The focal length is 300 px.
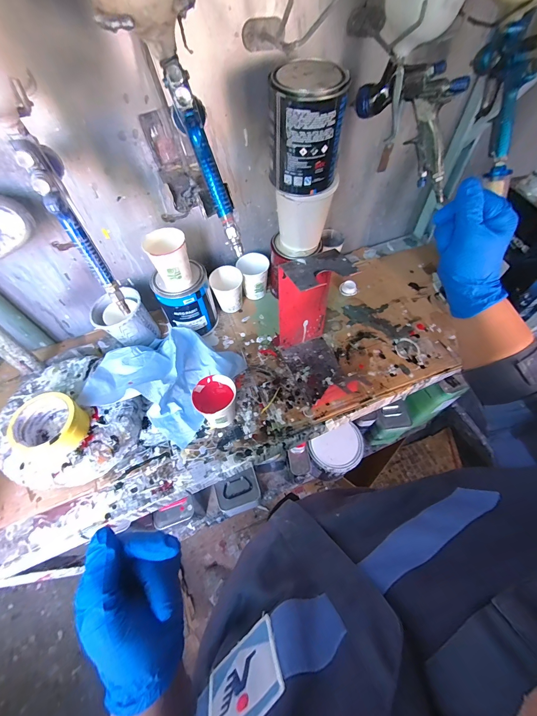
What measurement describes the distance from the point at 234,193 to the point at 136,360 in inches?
14.18

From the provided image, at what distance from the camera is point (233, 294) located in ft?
2.117

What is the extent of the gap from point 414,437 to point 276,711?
144.0 centimetres

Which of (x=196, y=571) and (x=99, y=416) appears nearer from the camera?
(x=99, y=416)

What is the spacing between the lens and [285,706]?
0.613 feet

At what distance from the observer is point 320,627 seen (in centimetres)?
22.9

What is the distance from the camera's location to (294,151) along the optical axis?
42.2 centimetres

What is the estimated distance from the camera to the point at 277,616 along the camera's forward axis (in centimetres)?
24.5

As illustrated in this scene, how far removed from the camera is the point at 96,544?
219 millimetres

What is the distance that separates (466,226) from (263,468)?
2.961 ft

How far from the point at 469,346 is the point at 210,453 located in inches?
16.79

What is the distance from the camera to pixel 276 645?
0.222m

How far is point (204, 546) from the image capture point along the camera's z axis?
1.196 m

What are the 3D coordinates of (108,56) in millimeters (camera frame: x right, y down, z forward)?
(-196, -368, 360)

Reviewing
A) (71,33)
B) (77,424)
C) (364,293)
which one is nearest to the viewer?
(71,33)

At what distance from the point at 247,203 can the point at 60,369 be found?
0.472 metres

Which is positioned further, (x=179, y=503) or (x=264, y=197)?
(x=179, y=503)

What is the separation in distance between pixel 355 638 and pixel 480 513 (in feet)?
0.469

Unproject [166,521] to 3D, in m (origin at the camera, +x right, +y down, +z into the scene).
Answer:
(-0.281, 0.449, 0.812)

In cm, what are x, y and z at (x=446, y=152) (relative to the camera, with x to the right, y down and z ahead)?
(42.4, -48.8, 70.2)

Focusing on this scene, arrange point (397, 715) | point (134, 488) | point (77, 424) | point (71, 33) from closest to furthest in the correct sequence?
point (397, 715), point (71, 33), point (77, 424), point (134, 488)

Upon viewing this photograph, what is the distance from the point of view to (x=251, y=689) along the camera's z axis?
0.206 m

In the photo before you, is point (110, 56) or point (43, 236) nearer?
point (110, 56)
